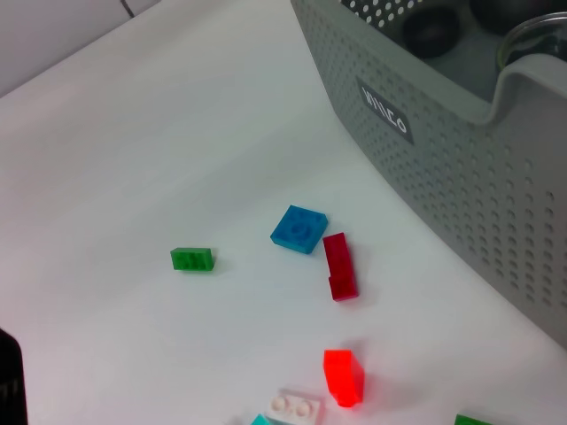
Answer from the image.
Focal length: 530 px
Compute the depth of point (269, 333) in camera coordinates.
36.2 centimetres.

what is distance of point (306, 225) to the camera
39.5 centimetres.

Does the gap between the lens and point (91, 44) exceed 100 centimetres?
No.

